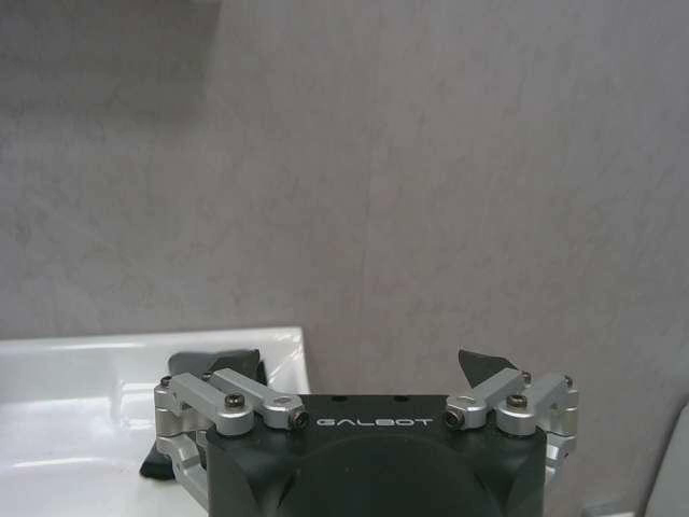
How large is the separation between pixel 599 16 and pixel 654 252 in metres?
0.361

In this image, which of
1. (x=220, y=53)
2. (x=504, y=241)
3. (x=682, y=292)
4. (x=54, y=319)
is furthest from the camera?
(x=682, y=292)

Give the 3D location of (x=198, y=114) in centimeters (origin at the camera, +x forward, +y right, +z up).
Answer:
(44.8, -14.7, 15.4)

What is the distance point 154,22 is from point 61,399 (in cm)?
43.0

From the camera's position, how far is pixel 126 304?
50.2 centimetres

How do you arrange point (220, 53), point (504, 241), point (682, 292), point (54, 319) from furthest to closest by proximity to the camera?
point (682, 292) → point (504, 241) → point (54, 319) → point (220, 53)

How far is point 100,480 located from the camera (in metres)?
0.407

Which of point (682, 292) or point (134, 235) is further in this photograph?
point (682, 292)

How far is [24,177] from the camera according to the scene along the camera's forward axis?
16.98 inches

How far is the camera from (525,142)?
1.773 ft

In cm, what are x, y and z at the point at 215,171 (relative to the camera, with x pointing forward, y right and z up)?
(47.2, -13.5, 9.9)

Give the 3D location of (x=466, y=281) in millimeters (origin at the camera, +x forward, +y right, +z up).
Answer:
(592, 182, -30)

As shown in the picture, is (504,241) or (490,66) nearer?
(490,66)

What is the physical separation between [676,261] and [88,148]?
834mm

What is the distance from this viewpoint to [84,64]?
409 millimetres

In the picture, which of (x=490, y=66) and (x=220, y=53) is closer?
(x=220, y=53)

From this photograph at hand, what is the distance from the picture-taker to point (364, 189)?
51.5 centimetres

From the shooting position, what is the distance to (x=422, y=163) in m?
0.521

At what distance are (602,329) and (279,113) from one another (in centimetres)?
60.3

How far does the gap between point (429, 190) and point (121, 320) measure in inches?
16.15

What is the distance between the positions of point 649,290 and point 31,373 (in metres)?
0.877

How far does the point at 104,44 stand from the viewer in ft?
1.335

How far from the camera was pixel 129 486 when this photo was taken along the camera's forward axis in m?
0.403
